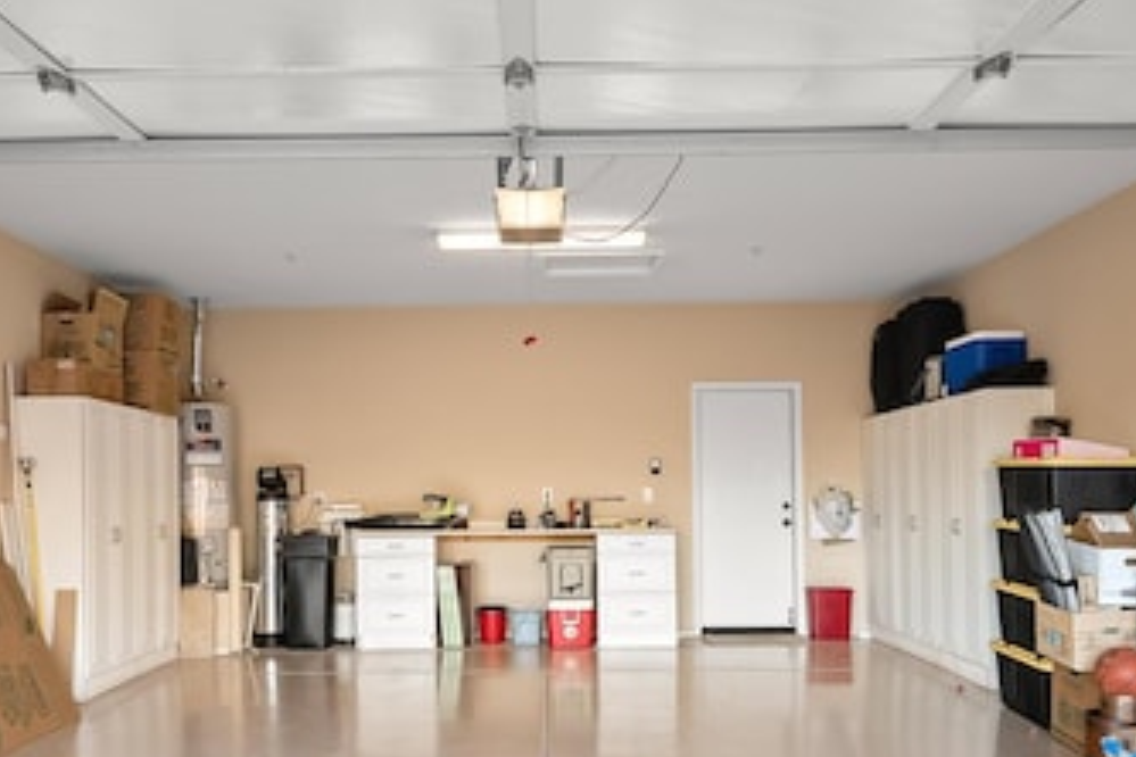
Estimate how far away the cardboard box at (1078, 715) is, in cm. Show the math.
Edges: (1081, 673), (1078, 753)
Physical span ≈ 35.2 cm
Span in pixels = sqrt((1081 - 1078)^2 + (753 - 673)^2) = 80 px
Focal length ≈ 980 px
Distance from the camera = focal length * physical span / span in pixels = 980 * 35.2 / 80 = 431.2 cm
